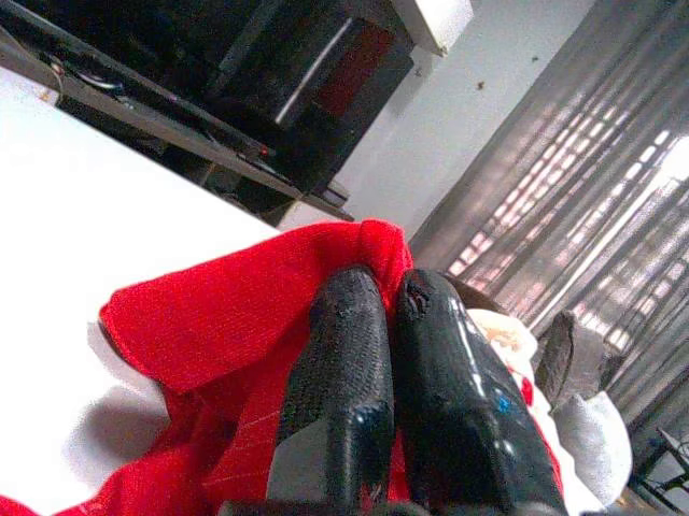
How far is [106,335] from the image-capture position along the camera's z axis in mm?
236

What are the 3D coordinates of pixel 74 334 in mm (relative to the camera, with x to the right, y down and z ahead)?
(-140, 38, 222)

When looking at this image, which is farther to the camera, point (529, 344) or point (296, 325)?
point (529, 344)

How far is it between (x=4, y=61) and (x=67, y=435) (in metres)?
1.104

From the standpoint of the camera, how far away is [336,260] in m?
0.103

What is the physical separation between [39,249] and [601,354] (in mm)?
1232

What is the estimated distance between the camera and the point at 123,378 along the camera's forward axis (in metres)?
0.216

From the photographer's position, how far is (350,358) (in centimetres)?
6.3

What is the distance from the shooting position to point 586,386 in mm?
1079

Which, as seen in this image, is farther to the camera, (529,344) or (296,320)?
(529,344)

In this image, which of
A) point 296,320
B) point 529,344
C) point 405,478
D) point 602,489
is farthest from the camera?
point 602,489

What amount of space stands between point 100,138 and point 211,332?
1.702 ft

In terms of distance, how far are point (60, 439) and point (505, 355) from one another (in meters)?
0.407

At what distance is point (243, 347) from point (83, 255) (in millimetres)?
223

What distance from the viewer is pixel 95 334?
0.761ft

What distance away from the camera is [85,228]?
0.327 meters

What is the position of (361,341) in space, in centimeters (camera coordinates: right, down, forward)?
(0.2, 1.2, 6.6)

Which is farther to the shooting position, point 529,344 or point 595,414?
point 595,414

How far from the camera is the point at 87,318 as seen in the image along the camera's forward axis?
239 millimetres

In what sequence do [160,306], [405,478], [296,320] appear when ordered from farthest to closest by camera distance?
[160,306]
[296,320]
[405,478]

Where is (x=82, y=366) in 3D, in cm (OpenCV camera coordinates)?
(-12.7, 5.1, 20.7)

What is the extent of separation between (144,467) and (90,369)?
6.4cm

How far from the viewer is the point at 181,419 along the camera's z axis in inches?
8.32
